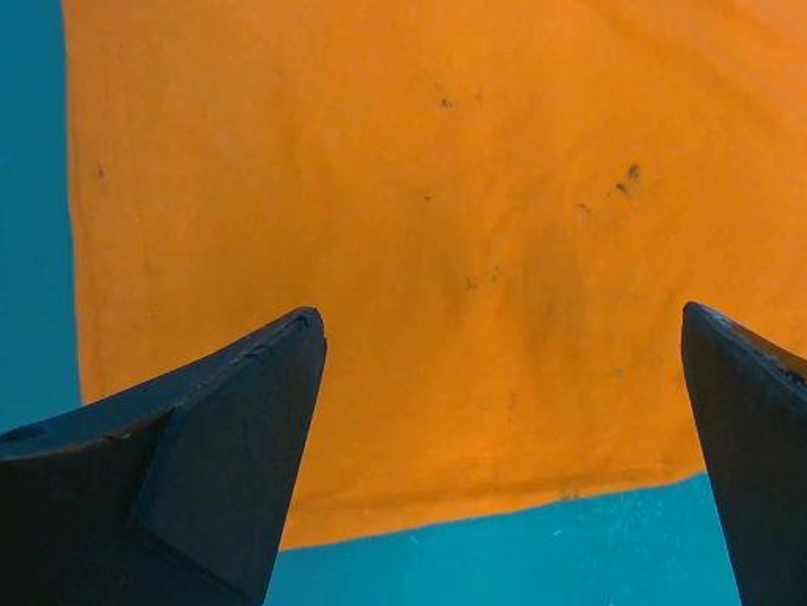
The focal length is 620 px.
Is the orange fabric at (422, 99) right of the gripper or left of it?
My answer: left.

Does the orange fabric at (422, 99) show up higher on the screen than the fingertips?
Yes.

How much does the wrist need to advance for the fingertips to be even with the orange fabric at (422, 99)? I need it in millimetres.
Roughly 139 millimetres.

